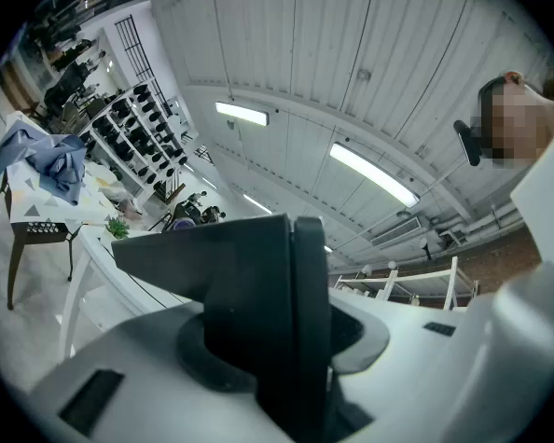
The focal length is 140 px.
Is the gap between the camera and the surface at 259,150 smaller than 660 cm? yes
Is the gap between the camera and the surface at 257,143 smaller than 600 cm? yes
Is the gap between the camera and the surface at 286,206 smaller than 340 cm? no
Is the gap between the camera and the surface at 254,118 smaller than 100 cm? no
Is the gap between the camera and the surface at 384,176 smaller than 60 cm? no
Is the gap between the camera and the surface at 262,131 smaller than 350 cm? yes
